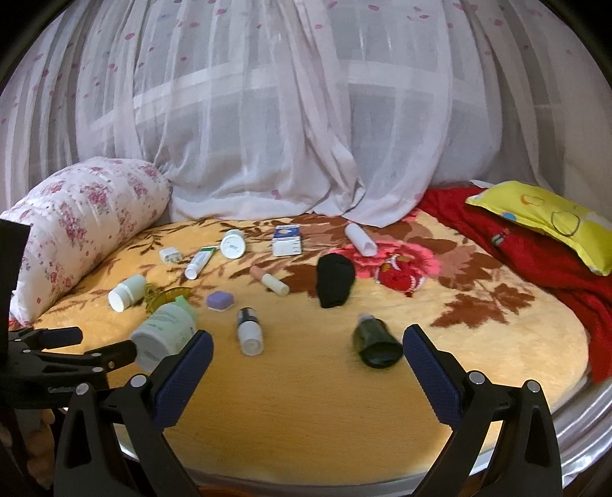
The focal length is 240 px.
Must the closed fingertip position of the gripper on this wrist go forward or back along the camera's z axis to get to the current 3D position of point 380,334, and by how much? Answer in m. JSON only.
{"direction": "forward", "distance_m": 0.042}

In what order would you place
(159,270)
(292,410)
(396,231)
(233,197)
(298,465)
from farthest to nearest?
(233,197)
(396,231)
(159,270)
(292,410)
(298,465)

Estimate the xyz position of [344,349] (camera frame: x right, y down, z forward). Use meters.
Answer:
(0.032, 0.074, 0.196)

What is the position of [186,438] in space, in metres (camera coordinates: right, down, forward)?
(-0.088, 0.126, 0.118)

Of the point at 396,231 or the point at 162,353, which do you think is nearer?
the point at 162,353

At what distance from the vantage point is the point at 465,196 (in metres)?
0.500

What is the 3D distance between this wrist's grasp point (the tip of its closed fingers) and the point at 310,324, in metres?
0.128

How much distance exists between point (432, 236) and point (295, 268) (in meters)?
0.337

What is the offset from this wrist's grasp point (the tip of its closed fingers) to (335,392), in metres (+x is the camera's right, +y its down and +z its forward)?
(0.018, 0.054, 0.020)

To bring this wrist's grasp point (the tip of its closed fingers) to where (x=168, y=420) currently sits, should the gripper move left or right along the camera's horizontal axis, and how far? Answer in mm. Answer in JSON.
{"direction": "left", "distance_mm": 50}

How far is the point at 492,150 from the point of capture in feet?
1.626

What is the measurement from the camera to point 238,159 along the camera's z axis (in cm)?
61.7

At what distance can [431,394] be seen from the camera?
0.073 meters

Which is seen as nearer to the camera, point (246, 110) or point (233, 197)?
point (246, 110)

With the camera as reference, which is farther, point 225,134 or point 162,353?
point 225,134

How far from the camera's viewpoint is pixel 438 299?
0.878 ft

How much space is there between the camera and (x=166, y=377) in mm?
67

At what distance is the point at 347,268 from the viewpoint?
31.5 cm

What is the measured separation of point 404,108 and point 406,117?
3.1cm

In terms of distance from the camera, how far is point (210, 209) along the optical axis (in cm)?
67.8

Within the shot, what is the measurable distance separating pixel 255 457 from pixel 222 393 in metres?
0.055

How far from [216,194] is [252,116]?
0.267 metres

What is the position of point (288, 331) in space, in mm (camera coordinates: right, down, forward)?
(-21, 69, 237)

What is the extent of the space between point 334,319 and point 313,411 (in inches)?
5.24

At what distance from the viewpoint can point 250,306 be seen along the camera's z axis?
1.009ft

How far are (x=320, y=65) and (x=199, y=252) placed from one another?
21.86 inches

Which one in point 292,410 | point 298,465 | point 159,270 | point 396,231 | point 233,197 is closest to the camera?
point 298,465
